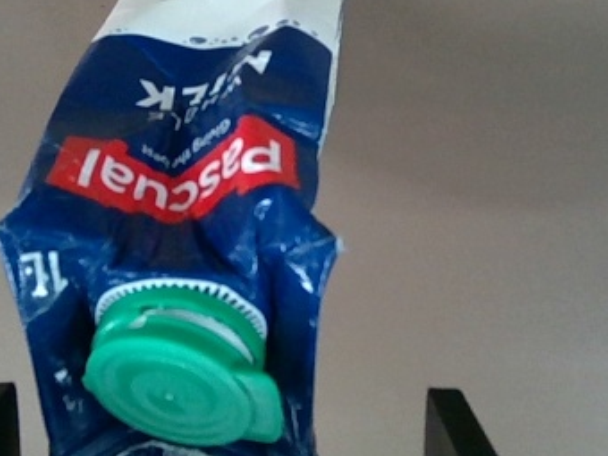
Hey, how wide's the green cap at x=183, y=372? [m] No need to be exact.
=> Maybe 0.03 meters.
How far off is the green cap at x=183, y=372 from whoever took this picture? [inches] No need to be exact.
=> Roughly 4 inches from the viewpoint.
